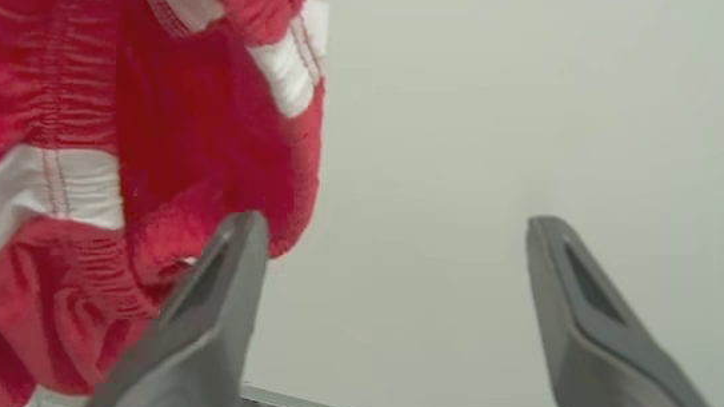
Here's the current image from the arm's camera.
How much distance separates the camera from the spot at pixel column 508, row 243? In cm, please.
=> About 65.1 centimetres
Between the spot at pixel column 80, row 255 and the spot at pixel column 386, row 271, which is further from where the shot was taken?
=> The spot at pixel column 386, row 271
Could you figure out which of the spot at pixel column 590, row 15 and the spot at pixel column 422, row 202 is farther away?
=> The spot at pixel column 422, row 202
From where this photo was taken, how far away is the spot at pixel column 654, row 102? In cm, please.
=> About 56.8 centimetres
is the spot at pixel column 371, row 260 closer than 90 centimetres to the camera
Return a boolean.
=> True
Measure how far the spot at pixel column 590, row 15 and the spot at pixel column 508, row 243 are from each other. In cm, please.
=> About 22.6 centimetres
